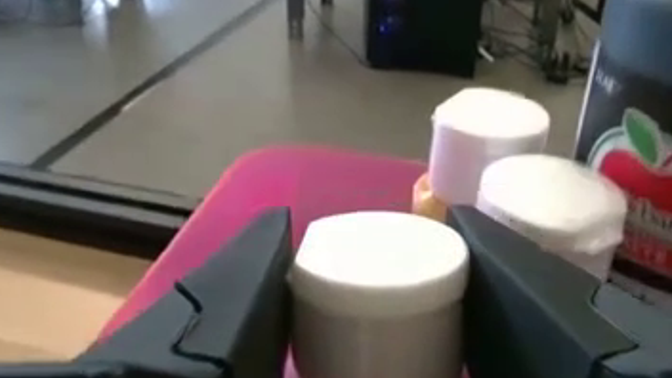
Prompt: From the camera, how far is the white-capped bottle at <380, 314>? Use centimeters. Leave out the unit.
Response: 8

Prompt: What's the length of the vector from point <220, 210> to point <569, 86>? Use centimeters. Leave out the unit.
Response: 252

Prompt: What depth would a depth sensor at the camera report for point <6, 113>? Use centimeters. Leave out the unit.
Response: 225

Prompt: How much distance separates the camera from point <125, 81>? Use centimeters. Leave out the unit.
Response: 251

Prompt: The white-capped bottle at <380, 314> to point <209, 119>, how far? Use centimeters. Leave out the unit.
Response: 222

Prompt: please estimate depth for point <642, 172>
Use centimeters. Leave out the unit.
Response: 12

